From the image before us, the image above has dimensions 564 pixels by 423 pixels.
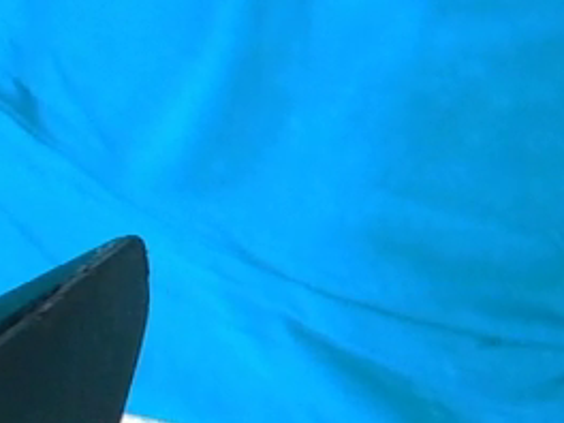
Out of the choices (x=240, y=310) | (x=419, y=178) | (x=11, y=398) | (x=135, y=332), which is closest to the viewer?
(x=11, y=398)

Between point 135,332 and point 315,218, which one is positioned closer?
point 135,332

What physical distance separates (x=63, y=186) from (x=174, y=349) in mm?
57

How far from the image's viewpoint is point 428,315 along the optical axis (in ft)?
0.763

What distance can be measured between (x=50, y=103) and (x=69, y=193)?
2.6cm

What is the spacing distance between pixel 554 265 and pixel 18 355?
0.153 metres

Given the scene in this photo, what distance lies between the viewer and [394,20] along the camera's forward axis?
0.704 feet

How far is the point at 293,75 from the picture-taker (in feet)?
0.739

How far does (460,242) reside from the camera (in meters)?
0.225

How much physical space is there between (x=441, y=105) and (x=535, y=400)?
0.283 ft

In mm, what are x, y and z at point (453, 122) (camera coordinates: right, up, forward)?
(45, 23, 217)

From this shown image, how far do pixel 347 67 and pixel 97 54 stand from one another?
0.233 ft

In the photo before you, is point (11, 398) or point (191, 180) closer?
point (11, 398)

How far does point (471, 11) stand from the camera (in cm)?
20.9

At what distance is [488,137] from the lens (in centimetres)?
21.5

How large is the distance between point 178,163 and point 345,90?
0.170ft

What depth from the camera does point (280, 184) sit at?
0.235 meters

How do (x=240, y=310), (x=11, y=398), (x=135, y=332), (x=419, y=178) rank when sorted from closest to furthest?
(x=11, y=398), (x=135, y=332), (x=419, y=178), (x=240, y=310)

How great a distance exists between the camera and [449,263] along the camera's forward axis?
8.95 inches

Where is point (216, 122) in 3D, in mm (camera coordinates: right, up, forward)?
(-17, 24, 234)

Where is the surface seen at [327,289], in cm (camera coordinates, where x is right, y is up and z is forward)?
(1.3, -2.2, 23.9)

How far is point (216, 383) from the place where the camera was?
0.831 feet
